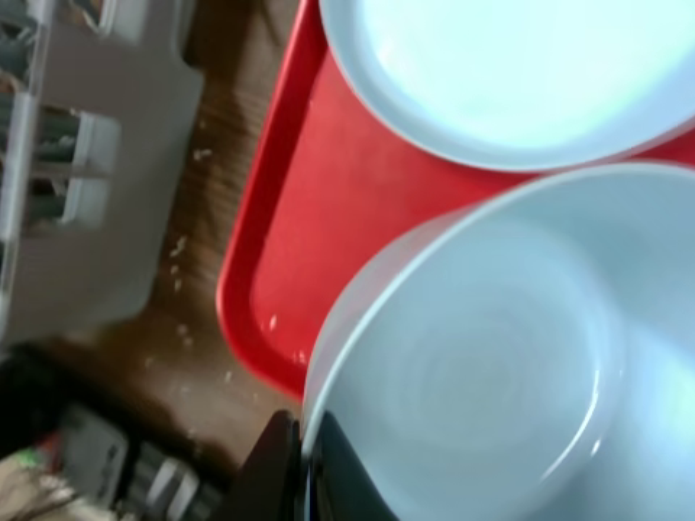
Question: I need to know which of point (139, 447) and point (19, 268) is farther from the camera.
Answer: Point (139, 447)

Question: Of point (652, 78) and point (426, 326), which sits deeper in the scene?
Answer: Point (652, 78)

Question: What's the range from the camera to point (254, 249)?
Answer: About 26.9 cm

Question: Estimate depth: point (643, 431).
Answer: About 12.1 cm

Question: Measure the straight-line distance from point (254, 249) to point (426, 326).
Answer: About 17.6 cm

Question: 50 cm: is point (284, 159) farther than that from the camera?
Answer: No

